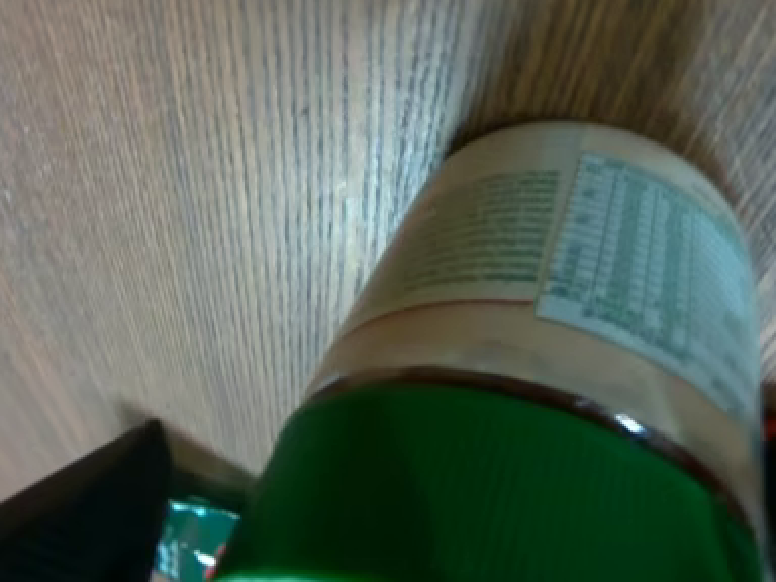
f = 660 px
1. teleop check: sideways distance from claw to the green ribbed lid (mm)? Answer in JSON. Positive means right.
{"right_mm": -2}
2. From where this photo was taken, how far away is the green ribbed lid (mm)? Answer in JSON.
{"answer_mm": 64}
